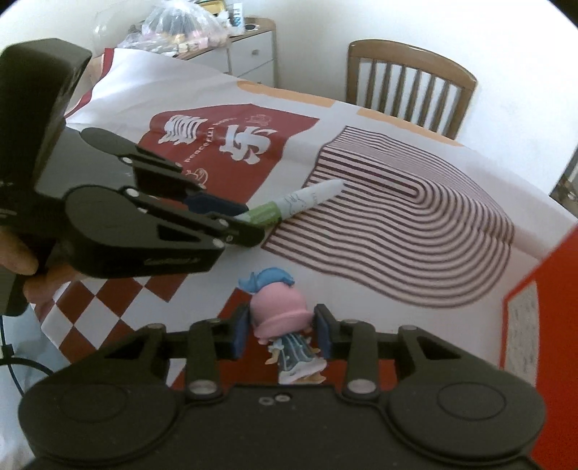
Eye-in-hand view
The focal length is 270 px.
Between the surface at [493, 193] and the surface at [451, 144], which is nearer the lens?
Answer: The surface at [493, 193].
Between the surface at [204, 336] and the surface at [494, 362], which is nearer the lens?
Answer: The surface at [204, 336].
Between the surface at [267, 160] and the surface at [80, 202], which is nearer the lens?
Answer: The surface at [80, 202].
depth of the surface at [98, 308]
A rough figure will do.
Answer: 7 inches.
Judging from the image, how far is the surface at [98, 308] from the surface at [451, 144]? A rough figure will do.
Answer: 18 inches.
